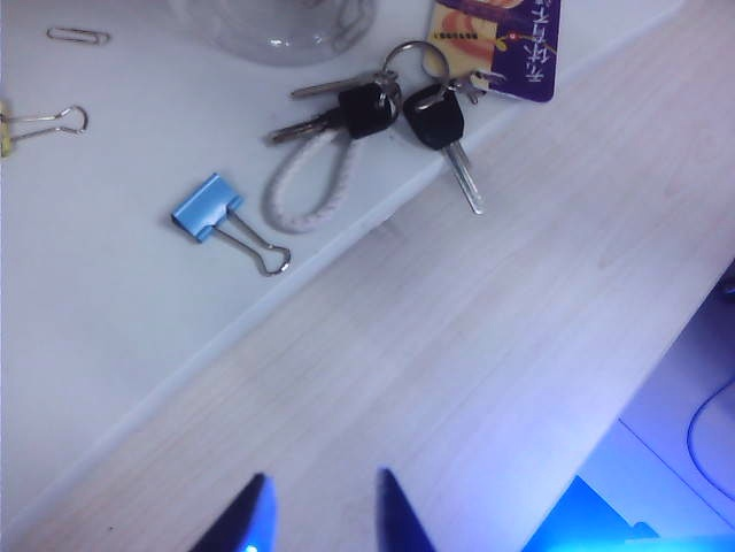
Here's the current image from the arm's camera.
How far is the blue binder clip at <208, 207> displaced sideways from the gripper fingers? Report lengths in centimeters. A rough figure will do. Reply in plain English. Something like 6 cm to the left.
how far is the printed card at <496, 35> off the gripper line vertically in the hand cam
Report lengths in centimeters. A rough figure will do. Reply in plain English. Jog 6 cm up.
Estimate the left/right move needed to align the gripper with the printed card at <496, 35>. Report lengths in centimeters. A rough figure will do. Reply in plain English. Approximately 7 cm to the right.
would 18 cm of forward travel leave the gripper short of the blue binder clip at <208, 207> Nope.
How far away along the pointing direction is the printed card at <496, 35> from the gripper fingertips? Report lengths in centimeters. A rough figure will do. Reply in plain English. The printed card at <496, 35> is 23 cm ahead.
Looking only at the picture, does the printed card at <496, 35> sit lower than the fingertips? Nope.
